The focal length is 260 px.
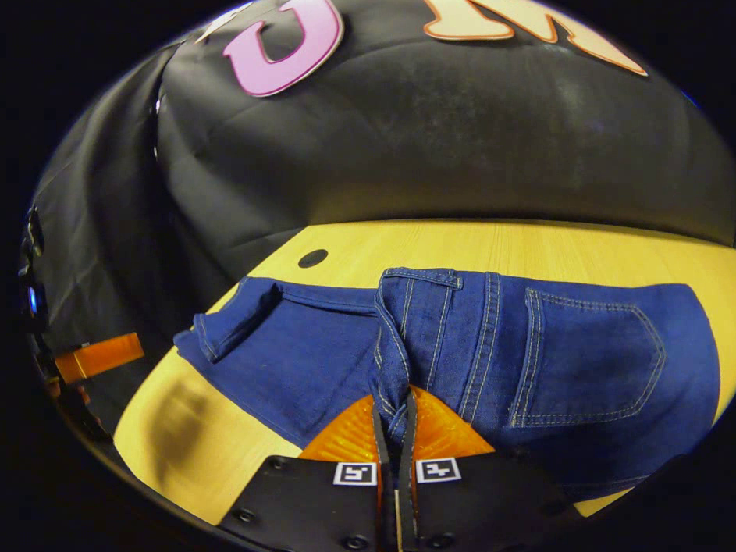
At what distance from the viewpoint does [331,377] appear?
0.18 metres

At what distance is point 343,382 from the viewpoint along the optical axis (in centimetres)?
17.7

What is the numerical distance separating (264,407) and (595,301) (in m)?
0.30

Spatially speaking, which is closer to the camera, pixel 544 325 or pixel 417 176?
pixel 544 325

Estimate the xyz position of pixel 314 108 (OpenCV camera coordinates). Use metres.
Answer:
(-0.094, -0.305, 0.311)

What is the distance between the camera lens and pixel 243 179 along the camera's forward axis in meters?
0.47

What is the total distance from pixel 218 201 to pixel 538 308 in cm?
69.4

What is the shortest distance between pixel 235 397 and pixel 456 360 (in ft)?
0.64

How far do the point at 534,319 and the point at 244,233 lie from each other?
0.65 m

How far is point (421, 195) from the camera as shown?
1.222ft

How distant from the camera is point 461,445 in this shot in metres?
0.07

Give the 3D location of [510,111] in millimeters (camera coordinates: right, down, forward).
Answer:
(175, -246, 216)

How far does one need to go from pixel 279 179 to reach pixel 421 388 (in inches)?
18.86

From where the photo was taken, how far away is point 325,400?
16.7 centimetres

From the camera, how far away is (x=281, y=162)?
41.3cm

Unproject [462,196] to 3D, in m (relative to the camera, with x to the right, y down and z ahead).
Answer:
(0.140, -0.139, 0.344)

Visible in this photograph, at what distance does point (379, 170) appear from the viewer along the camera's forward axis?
0.37 metres

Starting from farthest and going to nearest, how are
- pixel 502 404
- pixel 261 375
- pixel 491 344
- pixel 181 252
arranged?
pixel 181 252, pixel 261 375, pixel 491 344, pixel 502 404

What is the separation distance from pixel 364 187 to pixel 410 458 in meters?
0.42

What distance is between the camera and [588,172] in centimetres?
21.5

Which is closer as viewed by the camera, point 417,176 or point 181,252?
point 417,176

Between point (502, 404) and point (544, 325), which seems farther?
point (544, 325)

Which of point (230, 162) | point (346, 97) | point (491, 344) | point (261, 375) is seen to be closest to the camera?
point (491, 344)
